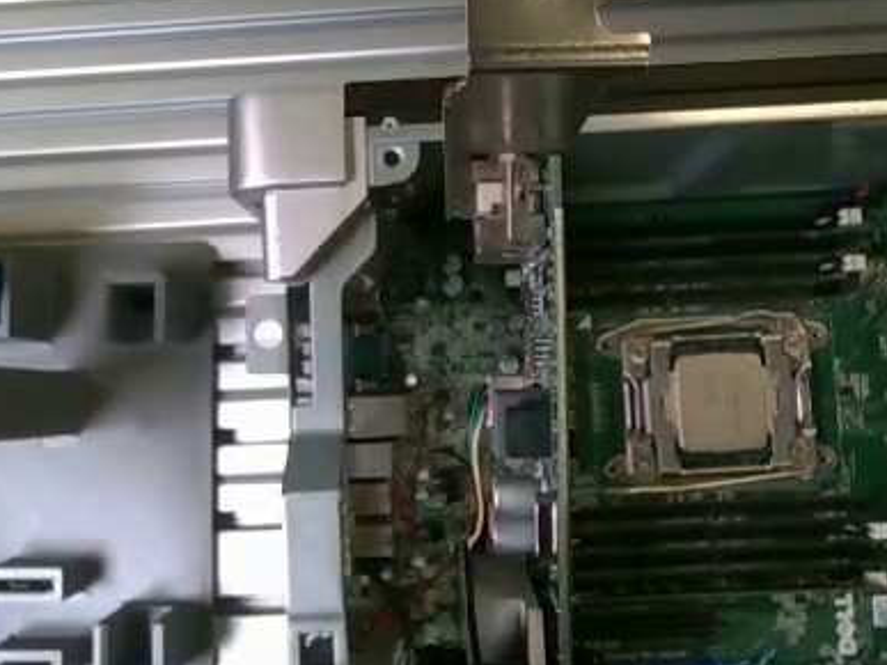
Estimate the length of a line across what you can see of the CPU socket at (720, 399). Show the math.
Physical size ≈ 8.2 cm
Edges: (625, 405), (810, 395)
Apparent size = sqrt((810 - 625)^2 + (405 - 395)^2) = 185 px
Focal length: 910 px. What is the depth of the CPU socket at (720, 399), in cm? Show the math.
Distance = focal length * physical size / apparent size = 910 * 8.2 / 185 = 40.3 cm
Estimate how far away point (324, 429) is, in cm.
27.2
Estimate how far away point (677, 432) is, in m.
0.395
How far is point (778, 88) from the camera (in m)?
0.260
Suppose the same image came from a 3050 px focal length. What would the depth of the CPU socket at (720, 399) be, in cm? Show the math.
Distance = focal length * physical size / apparent size = 3050 * 8.2 / 185 = 135.2 cm
